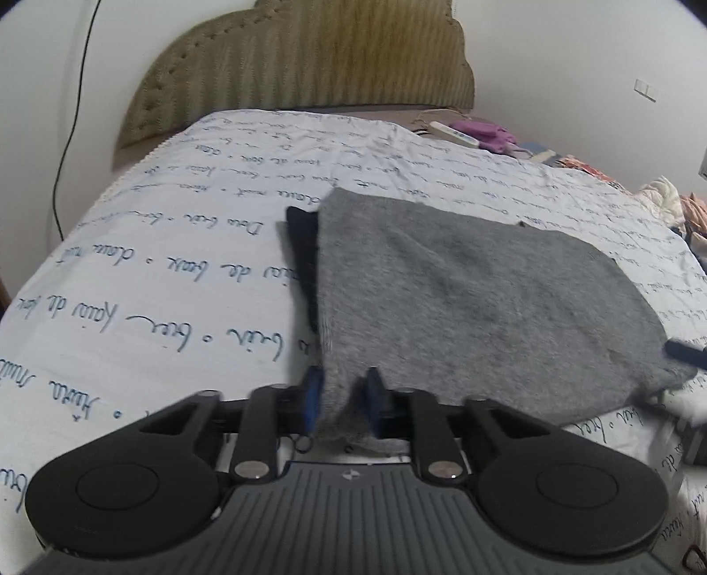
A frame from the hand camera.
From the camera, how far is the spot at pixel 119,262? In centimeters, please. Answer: 22.4 cm.
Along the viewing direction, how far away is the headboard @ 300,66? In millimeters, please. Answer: 836 mm.
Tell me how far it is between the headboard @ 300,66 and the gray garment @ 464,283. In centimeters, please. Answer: 95.0 cm.
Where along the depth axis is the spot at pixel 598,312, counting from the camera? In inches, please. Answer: 10.6 in.
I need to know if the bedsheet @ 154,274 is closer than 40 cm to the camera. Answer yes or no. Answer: Yes.
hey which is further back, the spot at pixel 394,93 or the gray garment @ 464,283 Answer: The spot at pixel 394,93.
